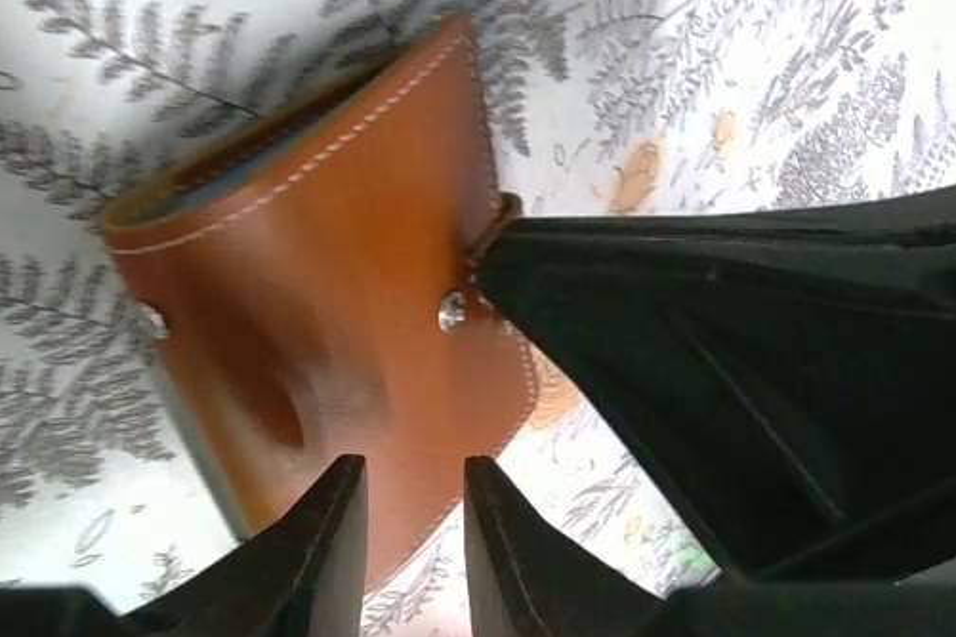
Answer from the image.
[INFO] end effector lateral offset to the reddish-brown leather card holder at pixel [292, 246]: left by 19 millimeters
